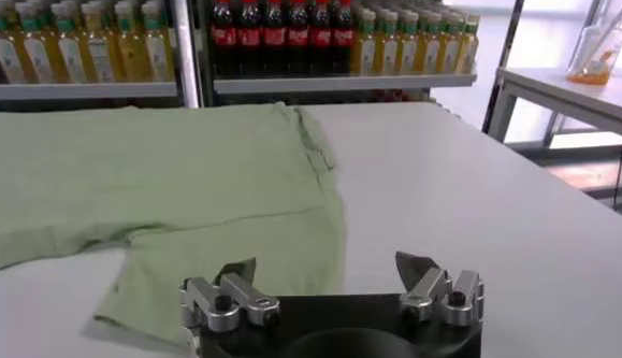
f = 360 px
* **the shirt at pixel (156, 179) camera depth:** 40.9 centimetres
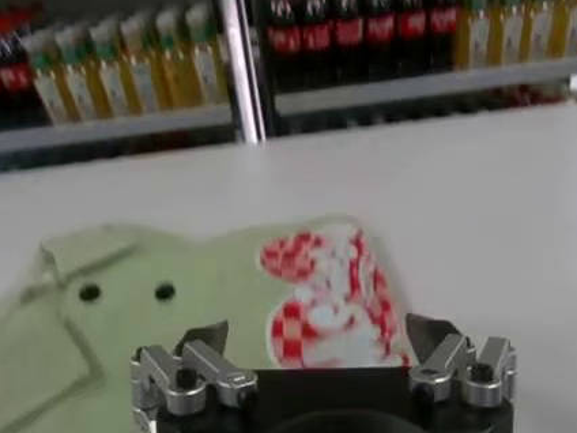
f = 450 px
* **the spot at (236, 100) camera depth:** 95.5 centimetres
